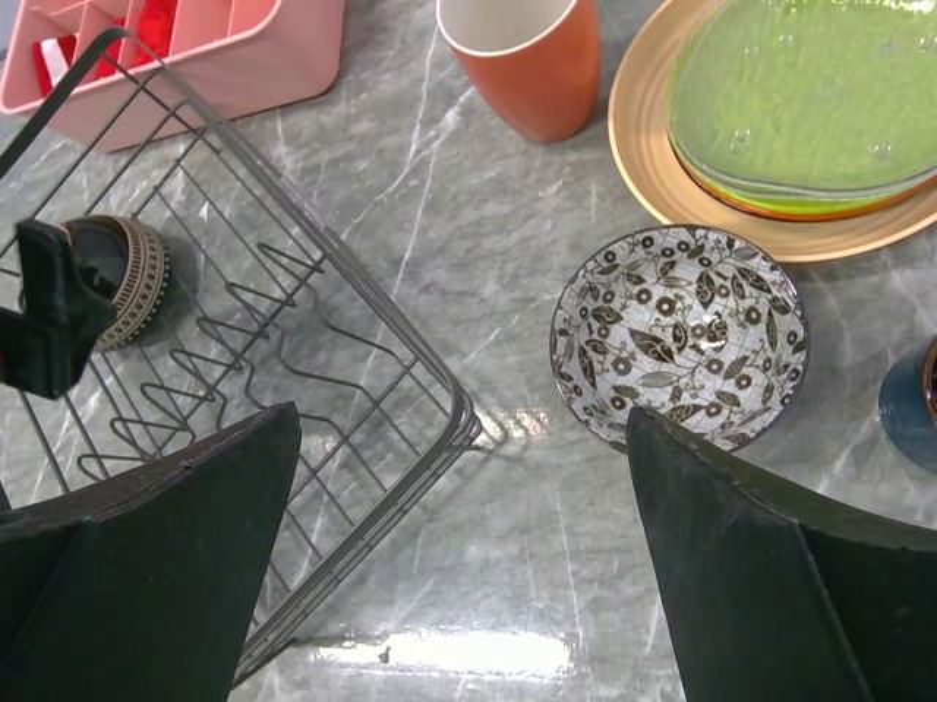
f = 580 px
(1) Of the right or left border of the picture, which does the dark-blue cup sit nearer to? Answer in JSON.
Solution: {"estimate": "right"}
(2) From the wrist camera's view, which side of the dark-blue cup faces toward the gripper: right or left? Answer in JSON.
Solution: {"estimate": "left"}
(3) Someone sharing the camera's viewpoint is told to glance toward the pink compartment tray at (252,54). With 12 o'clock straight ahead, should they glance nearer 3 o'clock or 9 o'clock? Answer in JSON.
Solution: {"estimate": "9 o'clock"}
